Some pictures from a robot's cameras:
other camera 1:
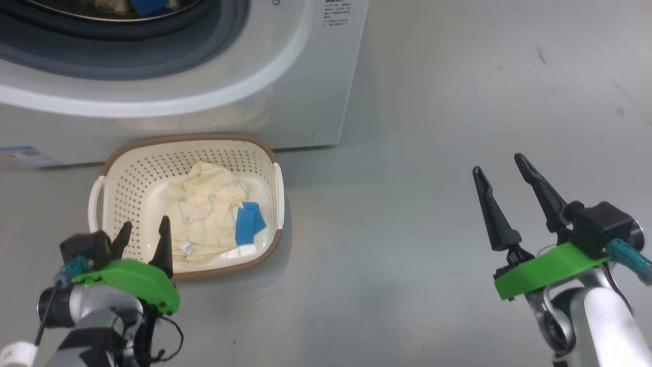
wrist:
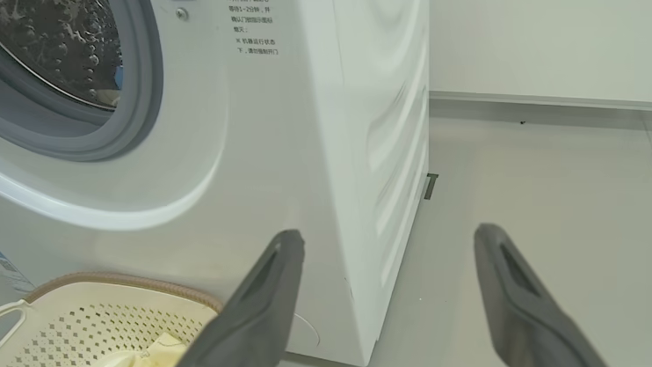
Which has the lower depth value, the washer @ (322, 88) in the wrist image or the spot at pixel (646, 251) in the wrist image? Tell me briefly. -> It looks like the washer @ (322, 88) in the wrist image is nearer.
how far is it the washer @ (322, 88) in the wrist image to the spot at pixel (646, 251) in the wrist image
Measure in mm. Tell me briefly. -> Just about 620 millimetres.
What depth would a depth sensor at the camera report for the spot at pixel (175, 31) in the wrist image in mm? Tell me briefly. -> The depth is 332 millimetres.
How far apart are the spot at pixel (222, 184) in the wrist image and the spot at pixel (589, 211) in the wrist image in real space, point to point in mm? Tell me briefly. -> My estimate is 630 millimetres.
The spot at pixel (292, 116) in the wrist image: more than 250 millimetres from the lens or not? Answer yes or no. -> yes
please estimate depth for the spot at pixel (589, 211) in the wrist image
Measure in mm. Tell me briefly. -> It's 708 millimetres away.
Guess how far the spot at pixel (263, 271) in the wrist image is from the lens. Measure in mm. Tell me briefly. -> Its depth is about 98 millimetres.
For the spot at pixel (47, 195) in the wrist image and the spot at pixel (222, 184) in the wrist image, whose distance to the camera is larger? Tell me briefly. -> The spot at pixel (47, 195) in the wrist image is the more distant one.
